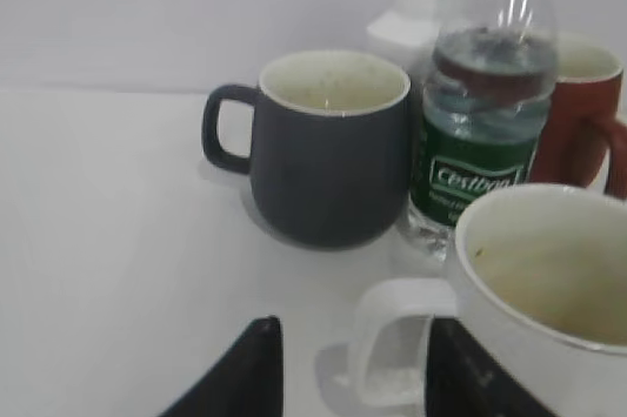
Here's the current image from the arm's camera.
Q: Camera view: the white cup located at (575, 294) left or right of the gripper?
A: Right
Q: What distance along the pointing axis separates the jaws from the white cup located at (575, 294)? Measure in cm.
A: 10.6 cm
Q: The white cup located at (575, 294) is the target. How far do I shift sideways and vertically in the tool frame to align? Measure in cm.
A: Right 9.2 cm, down 4.6 cm
